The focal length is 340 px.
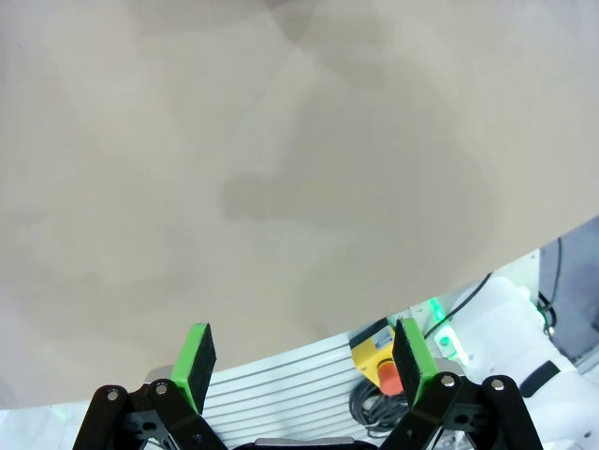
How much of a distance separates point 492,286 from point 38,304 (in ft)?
1.980

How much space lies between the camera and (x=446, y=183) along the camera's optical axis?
10.43 inches

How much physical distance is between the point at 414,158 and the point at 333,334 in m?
0.185

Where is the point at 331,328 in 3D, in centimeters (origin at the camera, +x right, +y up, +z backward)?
(3.2, -9.5, -32.4)

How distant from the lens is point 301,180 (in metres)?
0.257

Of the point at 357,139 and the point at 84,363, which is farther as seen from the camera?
the point at 84,363

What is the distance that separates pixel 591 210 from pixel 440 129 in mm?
237

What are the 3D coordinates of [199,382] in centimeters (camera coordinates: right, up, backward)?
(-3.4, -5.1, -10.4)

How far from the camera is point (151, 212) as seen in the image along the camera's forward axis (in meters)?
0.259

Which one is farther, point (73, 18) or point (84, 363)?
point (84, 363)

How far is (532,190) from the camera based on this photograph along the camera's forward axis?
27.3cm

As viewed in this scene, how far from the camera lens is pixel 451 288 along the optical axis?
1.030 feet

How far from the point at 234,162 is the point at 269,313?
0.144 metres

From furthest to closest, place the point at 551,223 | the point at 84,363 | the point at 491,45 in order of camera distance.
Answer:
1. the point at 84,363
2. the point at 551,223
3. the point at 491,45

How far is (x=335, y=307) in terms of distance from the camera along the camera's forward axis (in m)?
0.312

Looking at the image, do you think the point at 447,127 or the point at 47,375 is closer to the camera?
the point at 447,127

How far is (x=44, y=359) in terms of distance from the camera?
33.0 centimetres

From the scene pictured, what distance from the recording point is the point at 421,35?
0.212 metres

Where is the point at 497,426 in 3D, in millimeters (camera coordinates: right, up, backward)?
(55, -54, -71)

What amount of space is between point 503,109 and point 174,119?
266 millimetres

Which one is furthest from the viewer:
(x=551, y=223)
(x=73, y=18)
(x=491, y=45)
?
(x=551, y=223)

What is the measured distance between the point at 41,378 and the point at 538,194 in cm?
65.3

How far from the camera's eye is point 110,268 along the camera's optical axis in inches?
10.99
